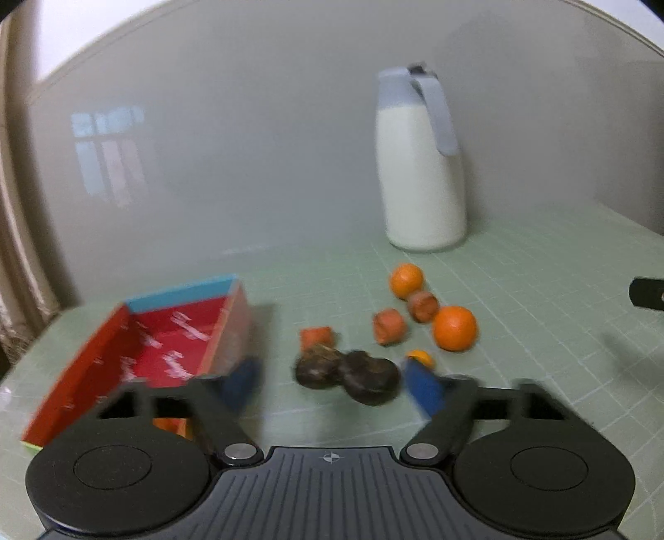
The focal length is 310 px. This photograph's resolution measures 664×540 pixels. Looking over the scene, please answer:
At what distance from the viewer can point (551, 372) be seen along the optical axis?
0.632 ft

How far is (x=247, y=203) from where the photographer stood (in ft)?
1.664

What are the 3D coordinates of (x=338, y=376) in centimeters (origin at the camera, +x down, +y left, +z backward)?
(6.4, -0.5, -21.2)

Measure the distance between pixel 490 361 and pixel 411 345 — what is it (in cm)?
7.2

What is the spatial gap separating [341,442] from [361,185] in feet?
1.378

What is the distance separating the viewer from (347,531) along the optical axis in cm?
3.9

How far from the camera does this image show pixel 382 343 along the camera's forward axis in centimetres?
26.8

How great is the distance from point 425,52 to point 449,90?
0.265 feet

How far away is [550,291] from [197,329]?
41.6 cm

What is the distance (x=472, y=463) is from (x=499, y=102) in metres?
0.612

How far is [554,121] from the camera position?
0.450m

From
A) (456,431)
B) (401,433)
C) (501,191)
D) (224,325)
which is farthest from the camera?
(501,191)

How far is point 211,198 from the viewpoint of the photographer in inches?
19.65

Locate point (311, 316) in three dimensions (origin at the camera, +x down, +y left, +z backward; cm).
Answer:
(3.3, 2.3, -34.1)

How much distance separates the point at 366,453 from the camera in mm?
60

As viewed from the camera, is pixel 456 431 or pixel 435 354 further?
pixel 435 354

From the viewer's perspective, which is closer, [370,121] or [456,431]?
[456,431]

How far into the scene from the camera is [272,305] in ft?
1.240

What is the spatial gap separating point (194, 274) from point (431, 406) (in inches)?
21.56

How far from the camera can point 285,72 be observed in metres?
0.415

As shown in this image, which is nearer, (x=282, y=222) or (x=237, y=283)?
(x=237, y=283)

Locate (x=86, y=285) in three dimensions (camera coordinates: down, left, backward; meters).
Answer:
(-0.001, 0.568, -0.552)

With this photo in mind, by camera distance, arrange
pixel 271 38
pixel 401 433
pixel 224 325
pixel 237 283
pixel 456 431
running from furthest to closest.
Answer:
pixel 271 38 → pixel 237 283 → pixel 224 325 → pixel 401 433 → pixel 456 431
